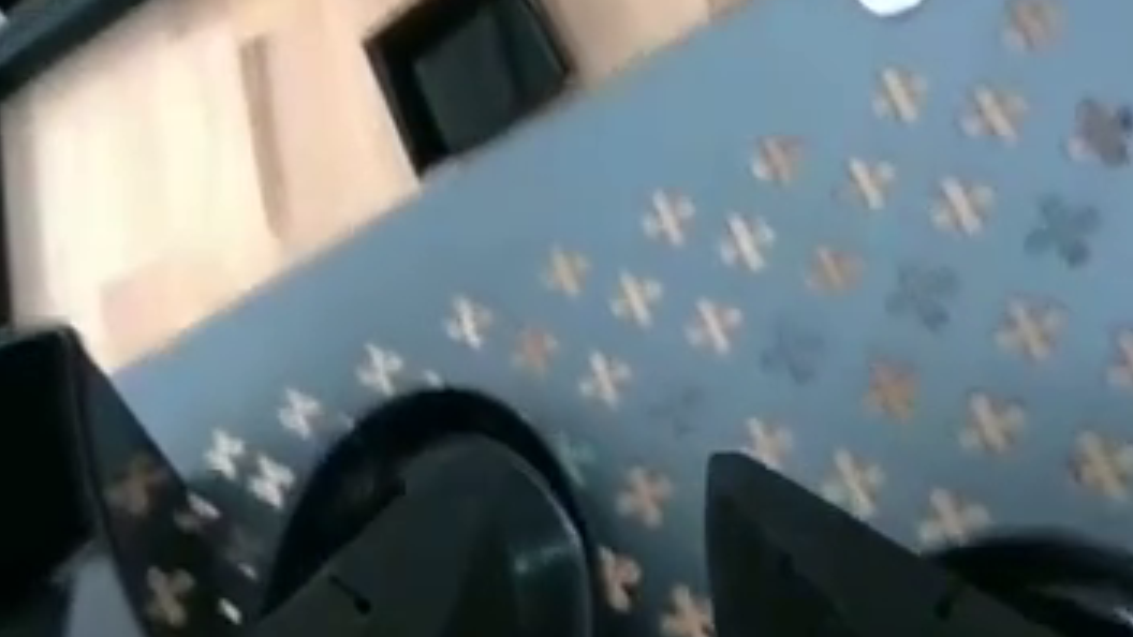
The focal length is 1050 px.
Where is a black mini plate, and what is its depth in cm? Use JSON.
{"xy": [468, 59], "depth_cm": 35.2}
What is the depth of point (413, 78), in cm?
36.2
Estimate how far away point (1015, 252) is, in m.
0.115
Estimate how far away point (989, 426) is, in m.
0.113
